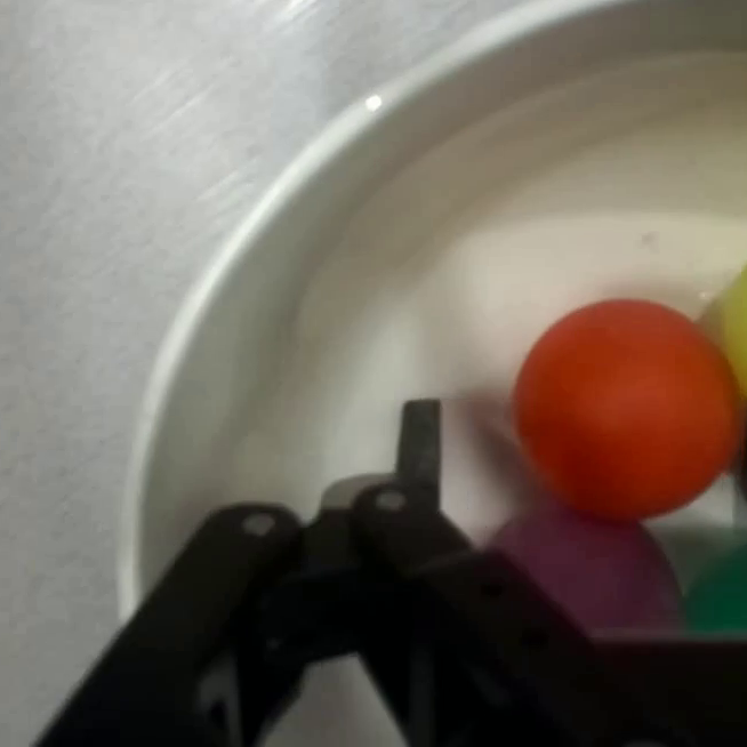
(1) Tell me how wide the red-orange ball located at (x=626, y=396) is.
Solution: Roughly 1.6 inches
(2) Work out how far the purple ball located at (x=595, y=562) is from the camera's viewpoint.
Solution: Roughly 6.0 inches
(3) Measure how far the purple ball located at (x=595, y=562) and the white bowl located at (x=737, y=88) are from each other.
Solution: Roughly 3.6 inches
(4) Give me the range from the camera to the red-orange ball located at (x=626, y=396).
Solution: Roughly 5.6 inches
